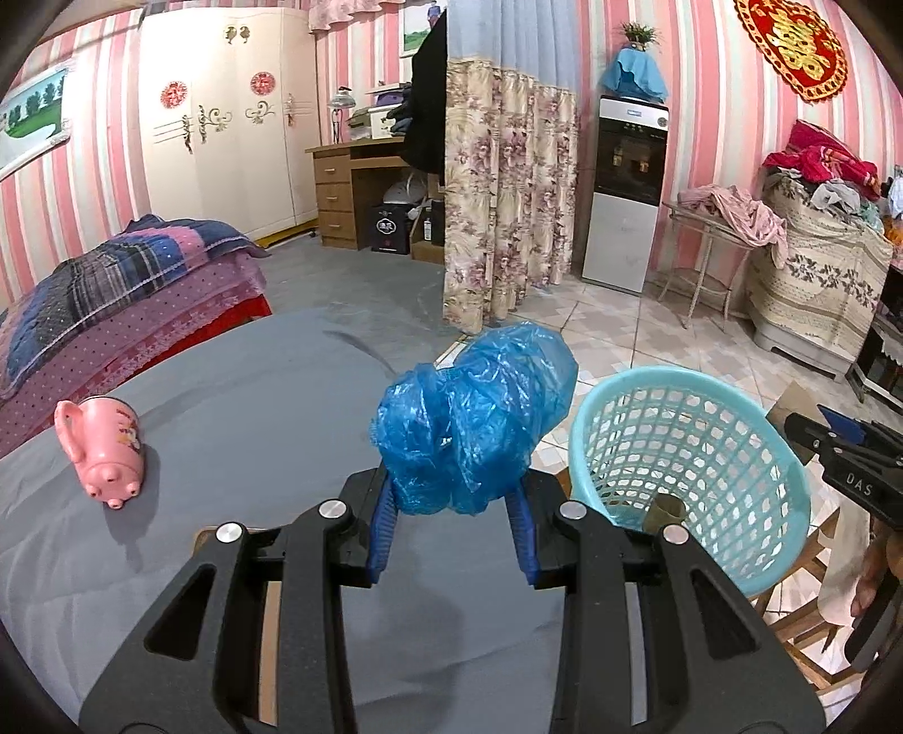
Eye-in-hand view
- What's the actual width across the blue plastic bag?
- Approximately 1.5 inches
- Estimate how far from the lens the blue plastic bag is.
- Approximately 3.4 inches
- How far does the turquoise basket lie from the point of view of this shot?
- Approximately 13.6 inches
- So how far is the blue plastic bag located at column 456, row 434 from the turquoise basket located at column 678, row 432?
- Approximately 14.9 inches
